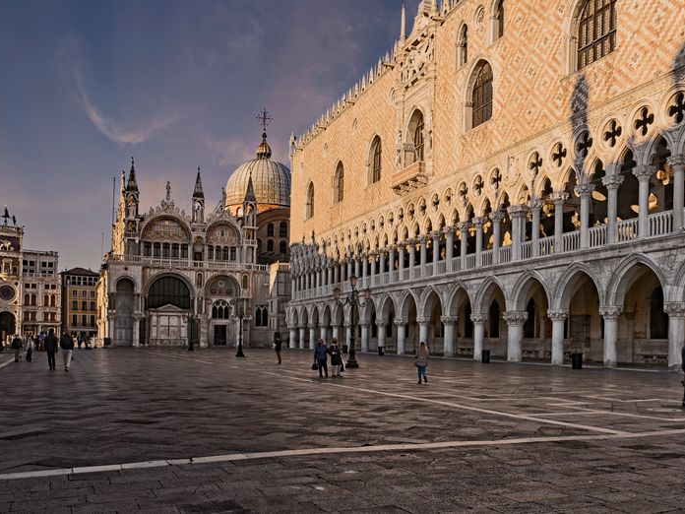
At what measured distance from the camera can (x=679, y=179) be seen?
23415 mm

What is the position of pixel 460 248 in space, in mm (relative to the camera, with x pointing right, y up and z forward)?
(6407, 453, 39538)

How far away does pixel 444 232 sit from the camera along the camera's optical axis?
1545 inches

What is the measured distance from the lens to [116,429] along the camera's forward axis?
31.2ft

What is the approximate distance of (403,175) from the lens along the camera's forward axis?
42408mm

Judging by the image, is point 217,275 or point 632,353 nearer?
point 632,353

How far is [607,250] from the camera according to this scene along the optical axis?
2619 centimetres

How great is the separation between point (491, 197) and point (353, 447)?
27121 millimetres

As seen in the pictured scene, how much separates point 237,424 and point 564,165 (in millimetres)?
22075

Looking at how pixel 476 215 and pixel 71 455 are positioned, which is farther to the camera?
pixel 476 215

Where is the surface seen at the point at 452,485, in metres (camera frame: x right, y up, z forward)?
(0.94, -1.95, 6.19)

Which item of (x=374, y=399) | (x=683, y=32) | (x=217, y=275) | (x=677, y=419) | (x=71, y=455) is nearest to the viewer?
(x=71, y=455)

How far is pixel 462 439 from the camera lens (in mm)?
8832

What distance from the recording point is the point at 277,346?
99.3ft

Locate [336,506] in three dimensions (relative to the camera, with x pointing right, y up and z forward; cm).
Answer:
(-5, -187, 545)

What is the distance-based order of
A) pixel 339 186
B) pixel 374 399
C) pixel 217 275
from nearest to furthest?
pixel 374 399 < pixel 339 186 < pixel 217 275

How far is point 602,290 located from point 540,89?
31.5 ft

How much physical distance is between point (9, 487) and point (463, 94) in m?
34.4

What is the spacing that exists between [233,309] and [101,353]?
1075 inches

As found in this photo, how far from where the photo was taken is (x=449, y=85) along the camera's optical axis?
39457mm

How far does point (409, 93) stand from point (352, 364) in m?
23.1

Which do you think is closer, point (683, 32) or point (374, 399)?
point (374, 399)

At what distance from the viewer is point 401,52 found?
46155mm
